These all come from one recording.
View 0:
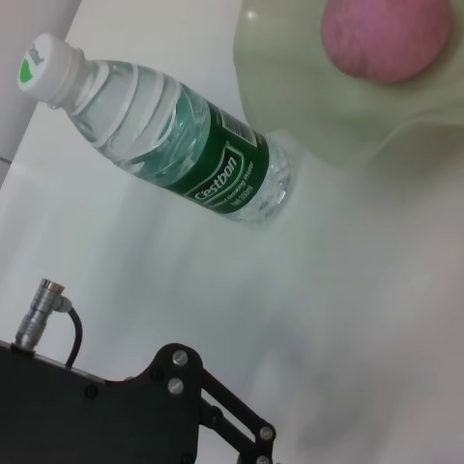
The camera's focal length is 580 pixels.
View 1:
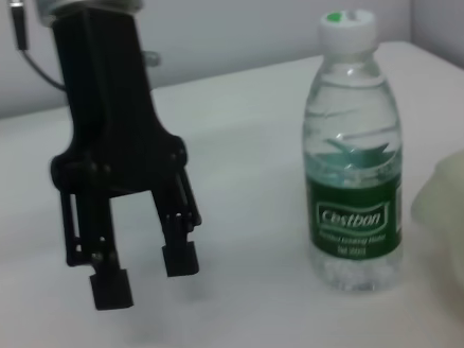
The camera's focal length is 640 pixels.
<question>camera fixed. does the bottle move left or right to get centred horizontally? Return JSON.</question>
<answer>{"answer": "left"}</answer>
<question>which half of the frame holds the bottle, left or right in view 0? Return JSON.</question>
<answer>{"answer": "left"}</answer>
